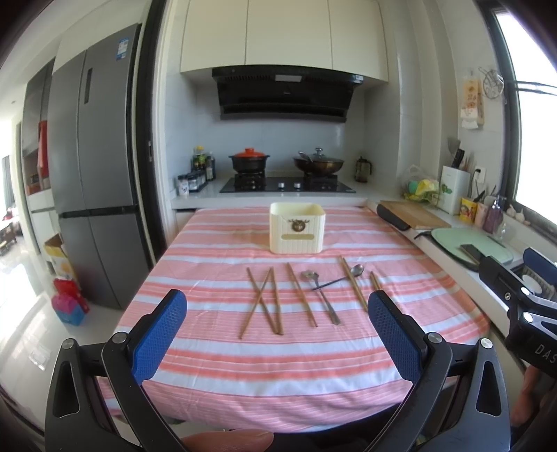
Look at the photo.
- Horizontal position check: is the cream utensil holder @ (296, 225) right or left of the grey fridge @ (105, 239) in the image?
A) right B) left
- A
- Starting from the pink-and-white striped cloth @ (327, 376), which way in the image do you go to reach the cream utensil holder @ (296, 225): up or down?
A) down B) up
- B
- Along the camera's depth axis, is the pink-and-white striped cloth @ (327, 376) closer or farther than the cream utensil holder @ (296, 225)?
A) closer B) farther
- A
